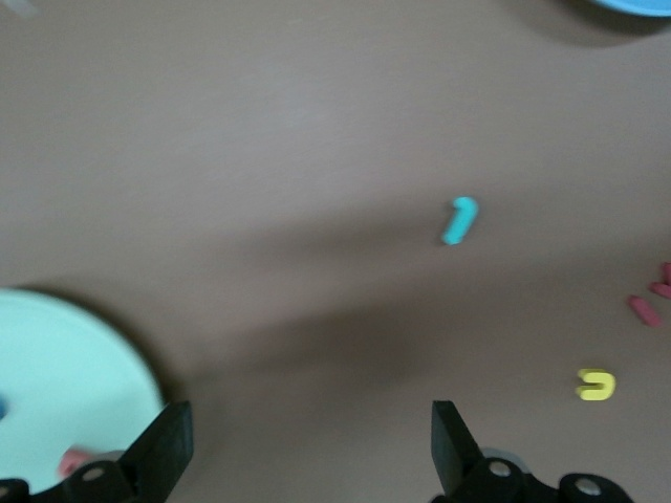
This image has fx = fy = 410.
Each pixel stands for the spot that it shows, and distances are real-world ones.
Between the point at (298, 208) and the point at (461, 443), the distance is 0.193 meters.
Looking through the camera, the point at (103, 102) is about 0.260 meters away.
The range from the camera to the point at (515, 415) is 0.314 meters.
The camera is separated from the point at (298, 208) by 0.278 meters.
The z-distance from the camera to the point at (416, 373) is 0.304 meters.
